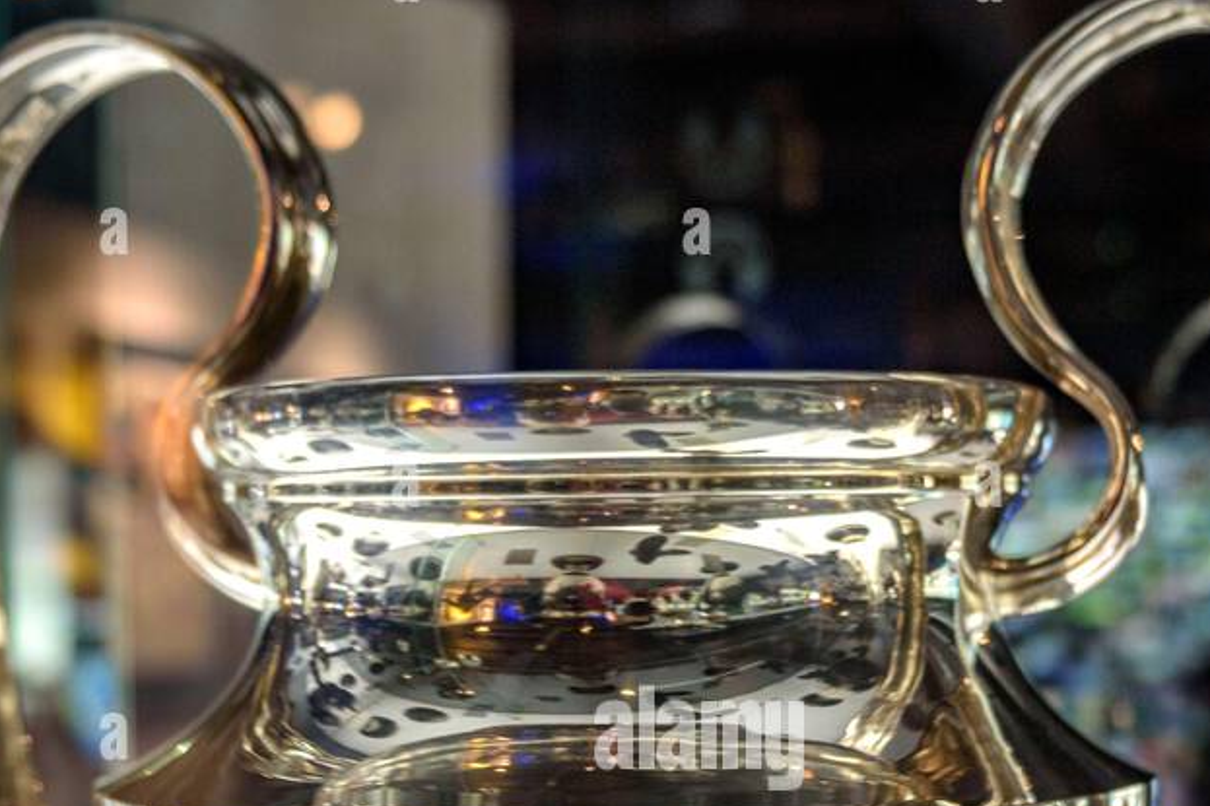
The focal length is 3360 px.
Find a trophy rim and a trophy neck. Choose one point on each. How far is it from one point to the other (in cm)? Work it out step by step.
Trophy rim: pixel (622, 426), depth ≈ 98.7 cm
Trophy neck: pixel (622, 597), depth ≈ 101.5 cm
Gap across the image ≈ 4.9 cm
Depth gap = 101.5 − 98.7 = 2.8 cm
Straight-line distance = √(gap across the image² + depth gap²) = √(4.9² + 2.8²) = 5.6 cm
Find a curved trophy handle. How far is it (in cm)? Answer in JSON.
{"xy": [1127, 513], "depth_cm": 108.9}
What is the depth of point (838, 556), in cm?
103.0
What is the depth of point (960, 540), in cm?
106.3
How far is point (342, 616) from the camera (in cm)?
105.0
